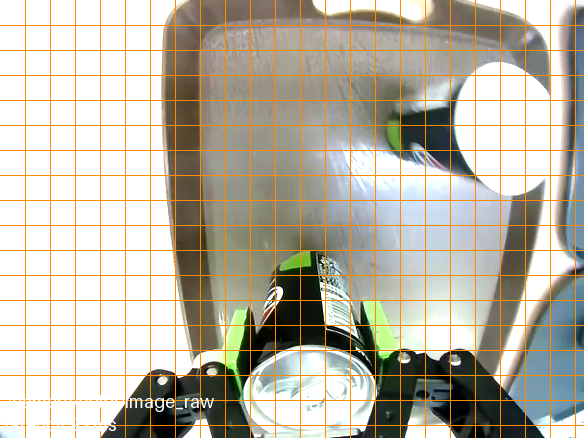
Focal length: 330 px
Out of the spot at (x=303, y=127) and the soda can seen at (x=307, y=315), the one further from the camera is the spot at (x=303, y=127).
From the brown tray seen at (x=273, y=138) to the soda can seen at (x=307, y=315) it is 14.3 cm.
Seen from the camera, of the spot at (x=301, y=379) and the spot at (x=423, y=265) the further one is the spot at (x=423, y=265).
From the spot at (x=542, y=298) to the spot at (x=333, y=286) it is 26.5 cm.
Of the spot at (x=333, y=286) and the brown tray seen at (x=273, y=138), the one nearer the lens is the spot at (x=333, y=286).
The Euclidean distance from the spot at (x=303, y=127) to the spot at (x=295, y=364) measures 16.7 cm.
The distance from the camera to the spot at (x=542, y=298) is 26.1 cm.
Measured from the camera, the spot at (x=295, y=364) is 10.5 cm away.
